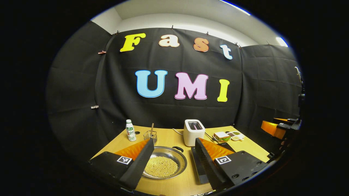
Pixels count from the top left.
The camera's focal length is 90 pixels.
<question>Along the viewing direction, how far away is the pot near 165,162, in cm? Return JSON.</question>
<answer>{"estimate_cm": 37.8}</answer>
<question>Give me the depth of the spot at 162,143. Report lengths in cm. Return JSON.</question>
<answer>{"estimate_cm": 58.5}</answer>
<question>Say the depth of the spot at 174,73. Report lengths in cm. Return JSON.</question>
<answer>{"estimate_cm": 87.8}</answer>
<question>Of the spot at 151,100 and the spot at 146,147, which has the smaller depth? Return JSON.</question>
<answer>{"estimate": "spot at 146,147"}</answer>
<question>What's the depth of the spot at 215,95 in this frame, in cm? Return JSON.</question>
<answer>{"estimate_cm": 95.1}</answer>
<question>please estimate depth for the spot at 204,48
Report lengths in cm. Return JSON.</question>
<answer>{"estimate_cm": 87.4}</answer>
<question>How far into the scene is the spot at 225,50, counting from the camera, in cm? Return JSON.</question>
<answer>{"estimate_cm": 89.3}</answer>
<question>How much is the distance from the pot near 165,162 to the spot at 162,143, in cm? Return JSON.</question>
<answer>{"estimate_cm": 21.2}</answer>
